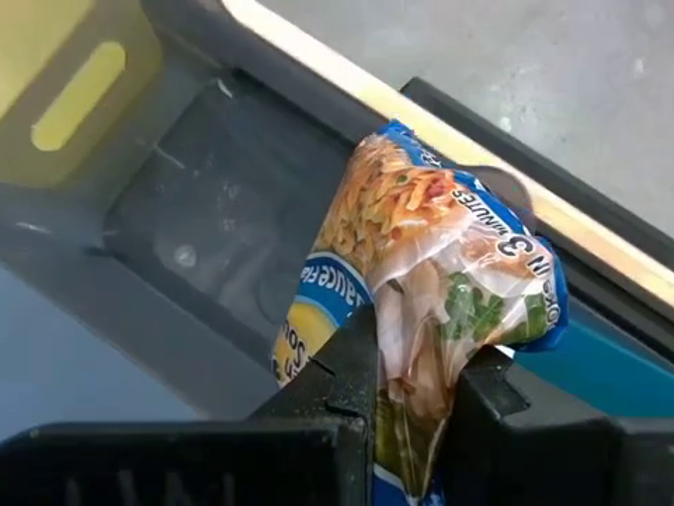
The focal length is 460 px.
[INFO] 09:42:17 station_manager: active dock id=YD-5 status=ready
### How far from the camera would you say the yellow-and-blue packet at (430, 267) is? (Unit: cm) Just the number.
8.7

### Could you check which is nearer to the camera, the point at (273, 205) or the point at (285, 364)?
point at (285, 364)

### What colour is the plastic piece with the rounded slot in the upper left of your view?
Yellow

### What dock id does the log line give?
YD-5

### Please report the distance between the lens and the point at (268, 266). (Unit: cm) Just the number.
24.7

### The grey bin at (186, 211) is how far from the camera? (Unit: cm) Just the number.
25.5

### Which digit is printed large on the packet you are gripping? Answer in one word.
Three

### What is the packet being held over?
It is being held over a dark grey plastic bin that looks empty.

